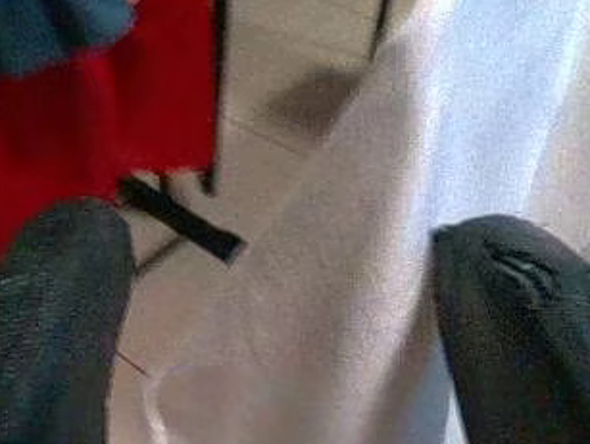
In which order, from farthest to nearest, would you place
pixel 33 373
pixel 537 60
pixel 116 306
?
pixel 537 60 → pixel 116 306 → pixel 33 373

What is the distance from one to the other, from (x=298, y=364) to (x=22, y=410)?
0.153 feet

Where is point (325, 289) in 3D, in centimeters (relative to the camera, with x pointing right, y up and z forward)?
(0.4, -0.8, 9.8)

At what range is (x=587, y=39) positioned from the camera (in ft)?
0.433

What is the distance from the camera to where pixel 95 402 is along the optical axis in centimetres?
7.5

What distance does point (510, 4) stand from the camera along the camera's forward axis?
10.6 centimetres

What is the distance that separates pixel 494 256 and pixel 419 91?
2.1 cm

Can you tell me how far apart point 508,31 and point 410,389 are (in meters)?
0.049

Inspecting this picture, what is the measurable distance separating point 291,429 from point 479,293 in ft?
0.113

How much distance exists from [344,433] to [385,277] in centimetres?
2.2

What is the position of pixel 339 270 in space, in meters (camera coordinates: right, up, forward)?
(0.005, -0.006, 0.097)

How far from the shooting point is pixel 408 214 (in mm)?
94

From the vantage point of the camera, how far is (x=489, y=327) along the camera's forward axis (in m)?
0.082

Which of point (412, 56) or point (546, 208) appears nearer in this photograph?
point (412, 56)

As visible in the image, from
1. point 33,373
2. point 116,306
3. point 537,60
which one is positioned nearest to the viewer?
point 33,373

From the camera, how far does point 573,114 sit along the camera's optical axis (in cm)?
13.5

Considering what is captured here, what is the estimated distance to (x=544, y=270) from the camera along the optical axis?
0.080m

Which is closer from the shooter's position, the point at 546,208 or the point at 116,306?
the point at 116,306

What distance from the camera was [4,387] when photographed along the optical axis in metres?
0.061

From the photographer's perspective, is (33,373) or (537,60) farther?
(537,60)

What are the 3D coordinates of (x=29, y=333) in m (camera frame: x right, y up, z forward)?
(-0.023, -0.010, 0.067)

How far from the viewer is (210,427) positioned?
0.371ft
